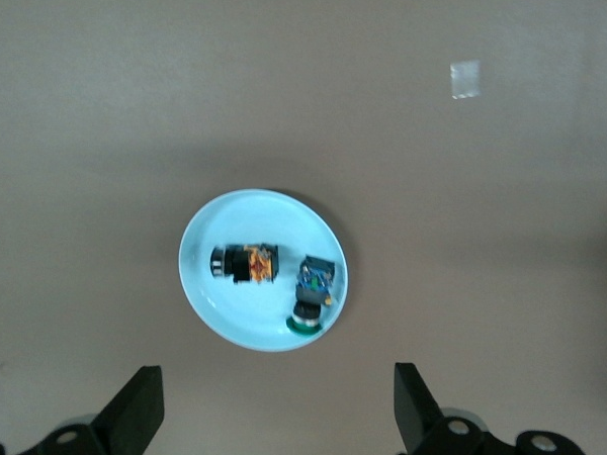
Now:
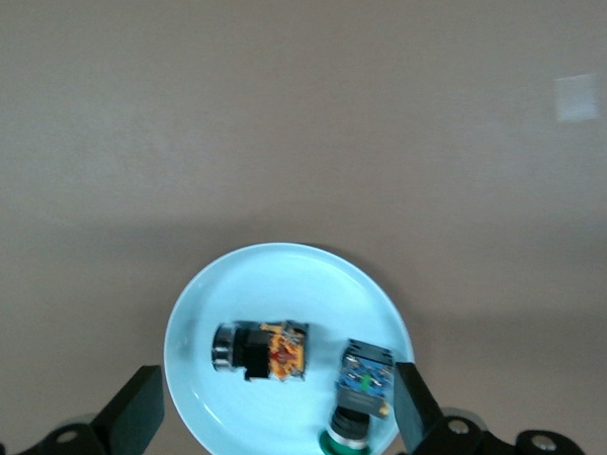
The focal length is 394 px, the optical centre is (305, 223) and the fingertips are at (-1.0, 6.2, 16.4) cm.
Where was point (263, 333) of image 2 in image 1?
[245, 252]
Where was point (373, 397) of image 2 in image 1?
[320, 293]
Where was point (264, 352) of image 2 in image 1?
[246, 265]
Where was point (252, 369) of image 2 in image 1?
[238, 276]
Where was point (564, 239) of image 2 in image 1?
[454, 185]
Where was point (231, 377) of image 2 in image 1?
[224, 281]
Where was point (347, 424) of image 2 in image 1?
[303, 310]
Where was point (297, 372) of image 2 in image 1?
[269, 278]
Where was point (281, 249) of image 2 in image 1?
[258, 193]
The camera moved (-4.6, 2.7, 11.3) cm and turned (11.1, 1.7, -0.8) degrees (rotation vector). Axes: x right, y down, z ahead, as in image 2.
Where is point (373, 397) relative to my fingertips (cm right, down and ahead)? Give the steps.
Match in image 1: (320, 293)
Lens distortion: small
Without the rotation = (320, 293) rotated by (-11.1, -1.7, 0.8) degrees = (307, 376)
Parallax in x = 307 − 373 = -66 px
Pixels from centre = 307 − 305 = 2 px
Depth = (focal length × move right − pixels from centre × move ahead) ÷ parallax = (394 × (-4.6) − 2 × 11.3) ÷ (-66) = (-1812.4 − 22.6) ÷ (-66) = -1835 ÷ (-66) = 27.8 cm
Right of the camera ≈ 4.8 cm
Down from the camera ≈ 12.4 cm
From the fingertips = (right, down, depth) − fingertips = (4.8, 12.4, 27.8) − (-1.0, 6.2, 16.4) = (5.8, 6.2, 11.4) cm
If I closed now, would that point be between the fingertips? no
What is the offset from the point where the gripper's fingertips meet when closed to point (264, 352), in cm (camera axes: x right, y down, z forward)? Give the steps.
Match in image 1: (246, 265)
Lens distortion: small
Without the rotation = (246, 265) rotated by (-11.1, -1.7, 0.8) degrees = (230, 344)
Parallax in x = 230 − 264 = -34 px
Pixels from centre = 230 − 305 = -75 px
Depth = (focal length × move right − pixels from centre × move ahead) ÷ parallax = (394 × (-4.6) − (-75) × 11.3) ÷ (-34) = (-1812.4 − (-847.5)) ÷ (-34) = -964.9 ÷ (-34) = 28.4 cm
Right of the camera = (x − centre x) × depth ÷ focal length = (264 − 305) × 28.4 ÷ 394 = -3.0 cm
Down from the camera = (y − centre y) × depth ÷ focal length = (352 − 223) × 28.4 ÷ 394 = 9.3 cm
From the fingertips = (right, down, depth) − fingertips = (-3.0, 9.3, 28.4) − (-1.0, 6.2, 16.4) = (-2.0, 3.1, 12.0) cm
If I closed now, would that point be between the fingertips? no
